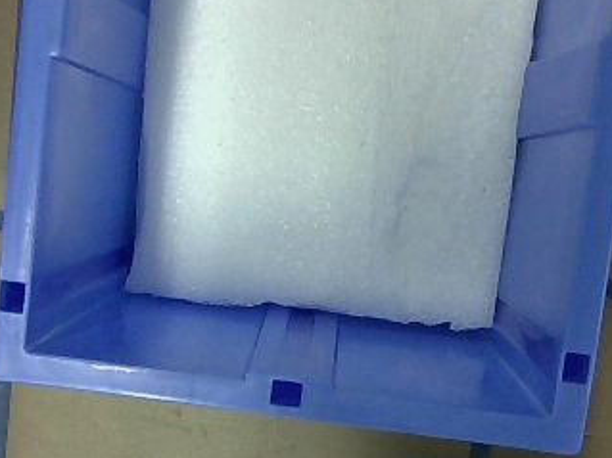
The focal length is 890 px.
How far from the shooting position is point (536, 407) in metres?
0.304

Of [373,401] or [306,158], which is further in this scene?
[306,158]

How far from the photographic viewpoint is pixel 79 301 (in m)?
0.348

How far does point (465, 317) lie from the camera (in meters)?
0.399

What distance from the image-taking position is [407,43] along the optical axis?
392 millimetres

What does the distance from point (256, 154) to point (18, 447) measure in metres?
0.193

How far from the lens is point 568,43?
338 mm

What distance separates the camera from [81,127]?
1.081 ft

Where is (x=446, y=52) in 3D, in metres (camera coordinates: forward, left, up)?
(0.392, -0.061, 0.077)

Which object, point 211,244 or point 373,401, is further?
point 211,244

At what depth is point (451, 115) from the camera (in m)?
0.394

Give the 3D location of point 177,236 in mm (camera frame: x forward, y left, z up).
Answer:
(399, 57, -4)

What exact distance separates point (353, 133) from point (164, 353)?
5.37 inches

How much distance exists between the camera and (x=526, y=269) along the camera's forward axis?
0.354 meters

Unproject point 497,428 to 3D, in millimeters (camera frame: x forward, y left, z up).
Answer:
(295, -64, -67)

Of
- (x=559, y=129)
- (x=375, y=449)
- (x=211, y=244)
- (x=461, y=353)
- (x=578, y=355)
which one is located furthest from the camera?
(x=375, y=449)

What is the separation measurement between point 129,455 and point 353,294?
144 mm

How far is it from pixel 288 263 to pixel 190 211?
0.162 feet

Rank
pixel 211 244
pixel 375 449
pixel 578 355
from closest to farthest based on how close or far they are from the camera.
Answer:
pixel 578 355 → pixel 211 244 → pixel 375 449

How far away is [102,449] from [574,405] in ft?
0.810

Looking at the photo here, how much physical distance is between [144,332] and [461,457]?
0.603ft

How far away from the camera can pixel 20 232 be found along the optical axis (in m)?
0.298

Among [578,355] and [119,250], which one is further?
[119,250]
